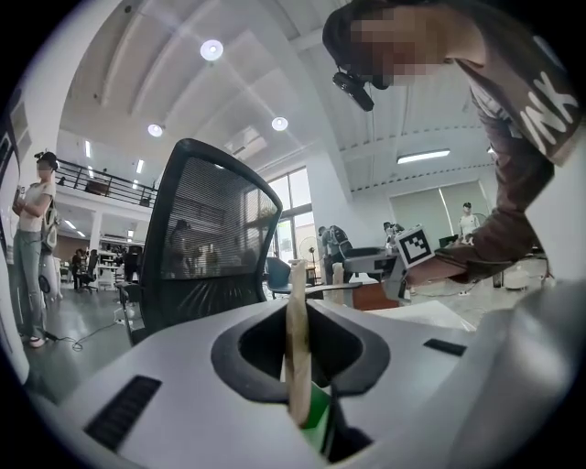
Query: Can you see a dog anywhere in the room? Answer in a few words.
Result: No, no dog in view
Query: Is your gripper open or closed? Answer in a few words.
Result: Closed on something thin
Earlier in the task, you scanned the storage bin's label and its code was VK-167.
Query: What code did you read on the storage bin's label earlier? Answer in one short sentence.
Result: The storage bin's code was VK-167.
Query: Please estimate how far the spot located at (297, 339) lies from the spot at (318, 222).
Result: About 172.3 inches, straight-line.
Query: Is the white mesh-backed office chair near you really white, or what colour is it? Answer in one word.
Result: Black
